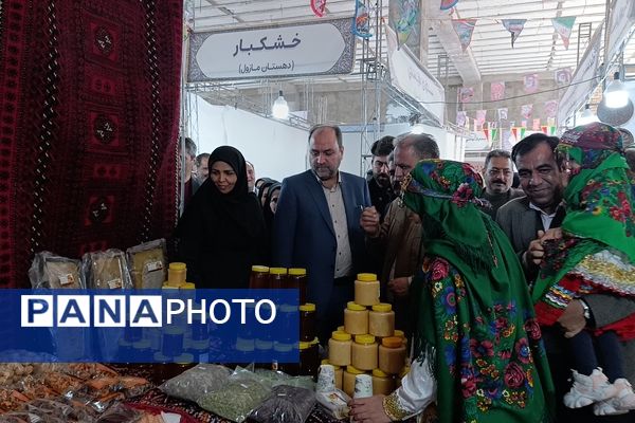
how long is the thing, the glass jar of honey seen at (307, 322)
Approx. 0.15 m.
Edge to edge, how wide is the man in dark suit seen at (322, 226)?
Approx. 0.42 m.
